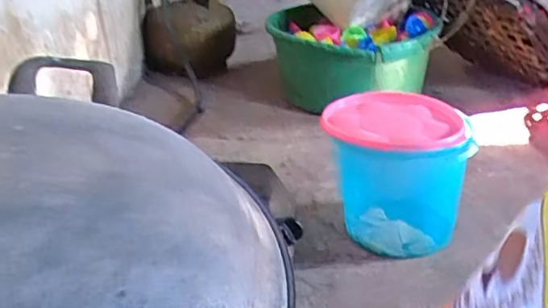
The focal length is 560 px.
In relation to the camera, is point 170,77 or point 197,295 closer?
point 197,295

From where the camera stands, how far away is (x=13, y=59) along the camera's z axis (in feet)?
2.953

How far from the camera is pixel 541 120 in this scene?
1276mm

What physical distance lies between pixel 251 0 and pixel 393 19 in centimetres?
105.5

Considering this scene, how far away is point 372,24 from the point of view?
4.436 feet

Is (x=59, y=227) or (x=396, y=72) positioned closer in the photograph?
(x=59, y=227)

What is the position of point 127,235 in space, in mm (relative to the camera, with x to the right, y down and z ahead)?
(-74, 41, 283)

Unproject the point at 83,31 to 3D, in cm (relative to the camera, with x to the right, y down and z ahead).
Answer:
(-39.4, -25.4, 116.0)

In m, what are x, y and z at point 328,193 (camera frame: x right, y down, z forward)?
(0.101, 0.072, 1.042)

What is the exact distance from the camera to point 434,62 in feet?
5.185

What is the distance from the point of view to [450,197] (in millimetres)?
845

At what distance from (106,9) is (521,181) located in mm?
946

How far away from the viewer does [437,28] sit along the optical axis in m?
1.242

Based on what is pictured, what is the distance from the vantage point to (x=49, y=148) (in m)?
0.343

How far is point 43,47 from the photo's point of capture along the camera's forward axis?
3.225 feet

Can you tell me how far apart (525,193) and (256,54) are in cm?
100.3

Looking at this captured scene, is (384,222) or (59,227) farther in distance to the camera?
(384,222)

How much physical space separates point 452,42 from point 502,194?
24.11 inches

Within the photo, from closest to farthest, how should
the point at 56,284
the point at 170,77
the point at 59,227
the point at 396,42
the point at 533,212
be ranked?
1. the point at 533,212
2. the point at 56,284
3. the point at 59,227
4. the point at 396,42
5. the point at 170,77

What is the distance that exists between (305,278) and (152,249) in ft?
1.856

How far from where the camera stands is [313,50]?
1316 millimetres

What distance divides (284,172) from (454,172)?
0.385 m

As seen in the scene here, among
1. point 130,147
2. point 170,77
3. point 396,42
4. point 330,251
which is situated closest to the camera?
point 130,147
